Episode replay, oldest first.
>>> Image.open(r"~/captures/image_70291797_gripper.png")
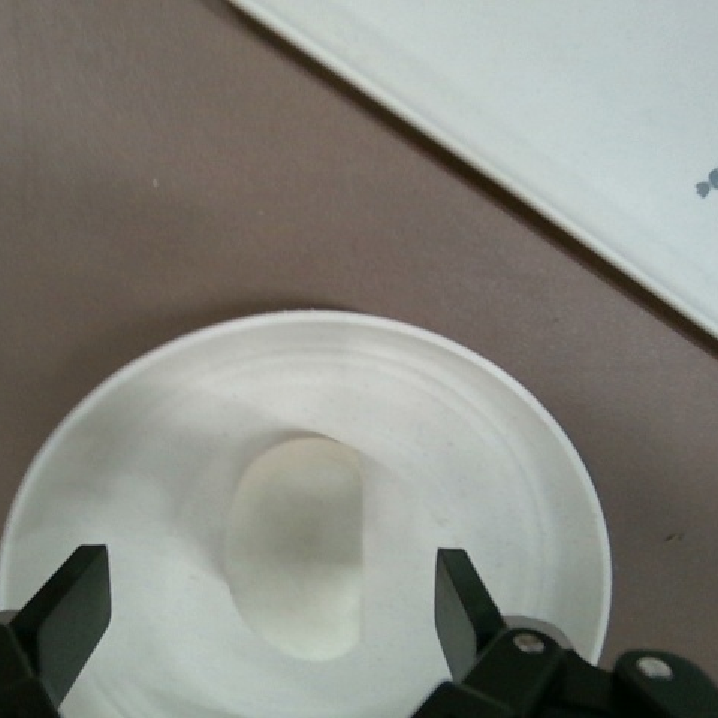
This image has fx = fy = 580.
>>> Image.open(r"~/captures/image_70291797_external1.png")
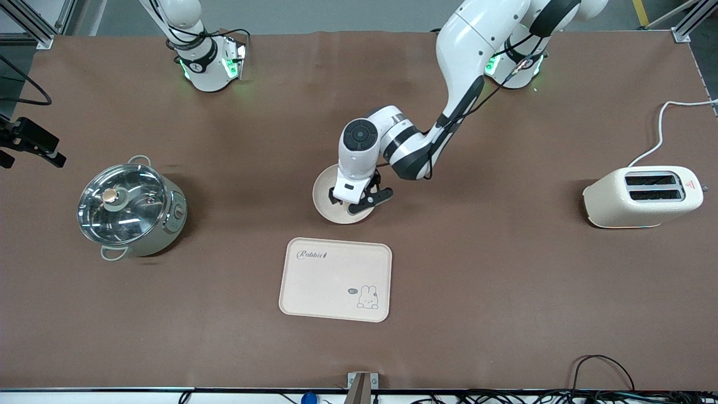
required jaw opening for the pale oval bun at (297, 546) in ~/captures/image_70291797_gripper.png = 47 millimetres
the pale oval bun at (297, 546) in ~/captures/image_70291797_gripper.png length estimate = 74 millimetres
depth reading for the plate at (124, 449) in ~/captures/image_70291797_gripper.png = 180 millimetres
